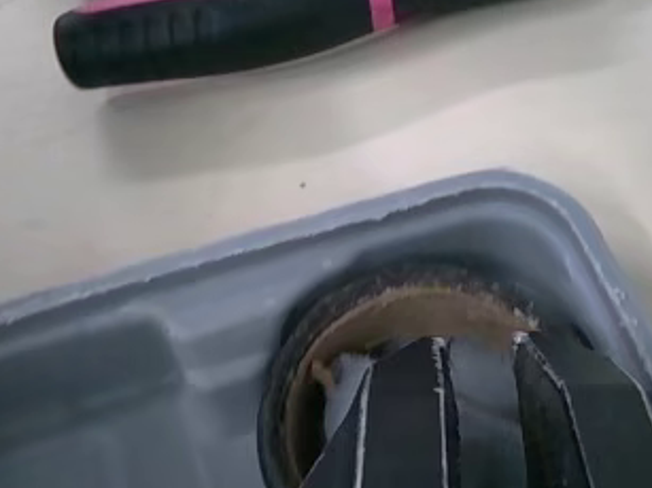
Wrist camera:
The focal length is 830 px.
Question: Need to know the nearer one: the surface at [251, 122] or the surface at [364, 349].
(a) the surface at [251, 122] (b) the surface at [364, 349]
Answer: (b)

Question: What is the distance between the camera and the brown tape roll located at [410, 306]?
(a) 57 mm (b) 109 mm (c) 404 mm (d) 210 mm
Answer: (b)

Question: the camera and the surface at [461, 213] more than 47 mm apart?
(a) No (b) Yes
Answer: (b)

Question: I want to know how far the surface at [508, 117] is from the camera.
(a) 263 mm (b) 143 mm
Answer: (b)

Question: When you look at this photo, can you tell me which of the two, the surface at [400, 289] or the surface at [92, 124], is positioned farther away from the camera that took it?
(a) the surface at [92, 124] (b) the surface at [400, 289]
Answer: (a)

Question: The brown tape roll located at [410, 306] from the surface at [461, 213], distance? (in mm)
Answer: 15 mm

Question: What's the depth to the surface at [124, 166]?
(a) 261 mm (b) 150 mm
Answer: (b)

